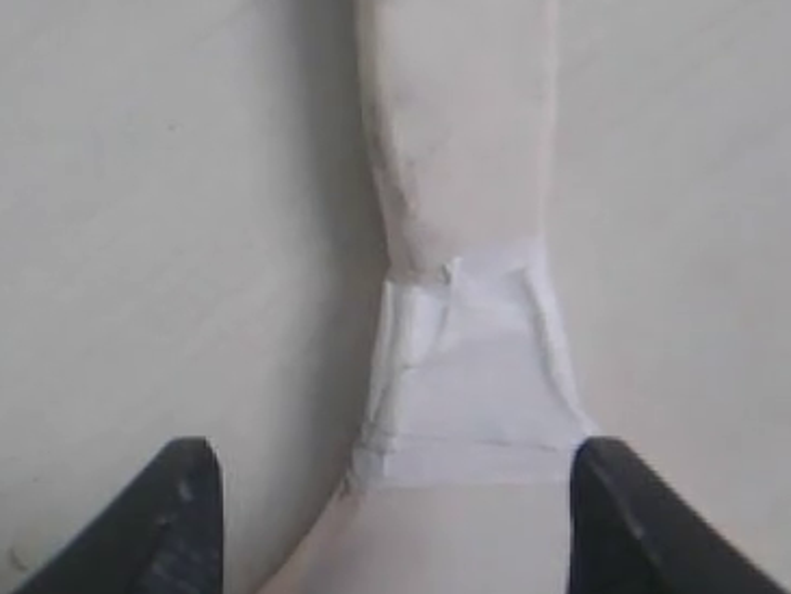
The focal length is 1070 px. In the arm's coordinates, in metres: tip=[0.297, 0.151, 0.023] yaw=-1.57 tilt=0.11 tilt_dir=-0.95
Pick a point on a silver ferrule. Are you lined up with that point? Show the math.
Silver ferrule: pixel (477, 371)
Spot straight below the gripper: (382, 413)
Gap right in the image ≈ 0.013 m
Gap up in the image ≈ 0.006 m
Image right, in the arm's axes = (cos(yaw), sin(yaw)) = (cos(-1.57), sin(-1.57)) = (0.001, -1.000)
Image up, in the arm's axes = (-sin(yaw), cos(yaw)) = (1.000, 0.001)
Move = gap right × image right + gap up × image up = 0.013 × (0.001, -1.000) + 0.006 × (1.000, 0.001) = (0.006, -0.013) m
Goal = tip + move = (0.297, 0.151) + (0.006, -0.013) = (0.303, 0.138) m
Length of the move = √(0.006² + (-0.013)²) = 0.014 m
Lined up (within 0.02 m)? 0.014 < 0.02, so yes
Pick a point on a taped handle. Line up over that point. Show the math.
Taped handle: pixel (449, 68)
Spot straight below the gripper: (382, 413)
Gap right in the image ≈ 0.007 m
Gap up in the image ≈ 0.046 m
Image right, in the arm's axes = (cos(yaw), sin(yaw)) = (cos(-1.57), sin(-1.57)) = (0.001, -1.000)
Image up, in the arm's axes = (-sin(yaw), cos(yaw)) = (1.000, 0.001)
Move = gap right × image right + gap up × image up = 0.007 × (0.001, -1.000) + 0.046 × (1.000, 0.001) = (0.046, -0.007) m
Goal = tip + move = (0.297, 0.151) + (0.046, -0.007) = (0.343, 0.144) m
Length of the move = √(0.046² + (-0.007)²) = 0.047 m
Lined up to begin with (within 0.02 m)? 0.047 ≥ 0.02, so no
